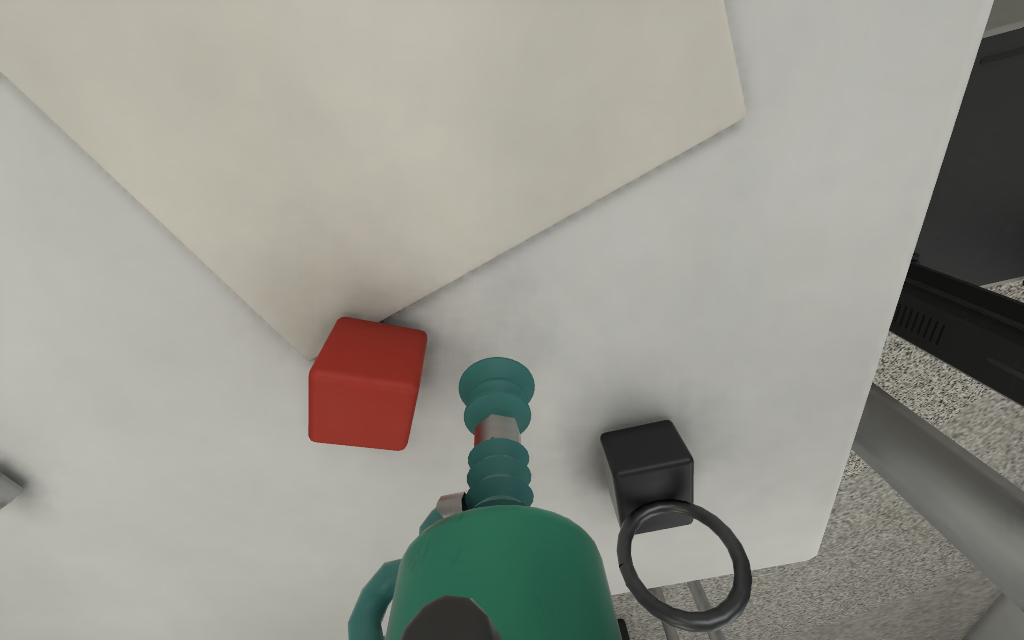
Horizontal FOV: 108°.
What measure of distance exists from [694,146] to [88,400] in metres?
0.26

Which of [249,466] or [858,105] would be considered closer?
[858,105]

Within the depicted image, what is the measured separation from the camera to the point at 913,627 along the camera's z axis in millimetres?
2263

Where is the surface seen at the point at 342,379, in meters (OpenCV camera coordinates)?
(-0.053, 0.018, 0.116)

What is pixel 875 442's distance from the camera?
0.952 ft

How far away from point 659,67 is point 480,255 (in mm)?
78

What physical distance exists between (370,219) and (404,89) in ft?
0.13

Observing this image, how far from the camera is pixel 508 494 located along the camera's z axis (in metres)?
0.08

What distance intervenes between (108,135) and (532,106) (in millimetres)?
124

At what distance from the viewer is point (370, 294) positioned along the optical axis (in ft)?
0.46

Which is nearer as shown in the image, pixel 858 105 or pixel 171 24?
pixel 171 24

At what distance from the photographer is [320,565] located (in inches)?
9.05

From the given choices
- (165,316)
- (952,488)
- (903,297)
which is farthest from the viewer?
(903,297)

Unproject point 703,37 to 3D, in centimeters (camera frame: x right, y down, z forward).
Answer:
(5.4, -7.9, 10.5)

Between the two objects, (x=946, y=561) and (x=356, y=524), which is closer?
(x=356, y=524)

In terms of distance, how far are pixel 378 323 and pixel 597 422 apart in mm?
111

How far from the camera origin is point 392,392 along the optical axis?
0.12 m

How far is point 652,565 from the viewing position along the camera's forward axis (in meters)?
0.25

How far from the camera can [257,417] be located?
6.65 inches

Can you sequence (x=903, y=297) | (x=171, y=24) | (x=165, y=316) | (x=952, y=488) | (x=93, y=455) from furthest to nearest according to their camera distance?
(x=903, y=297), (x=952, y=488), (x=93, y=455), (x=165, y=316), (x=171, y=24)

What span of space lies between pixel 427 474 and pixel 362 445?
0.07 m

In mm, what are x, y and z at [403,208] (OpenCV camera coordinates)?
(-36, -37, 124)

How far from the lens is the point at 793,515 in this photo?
23.0 cm
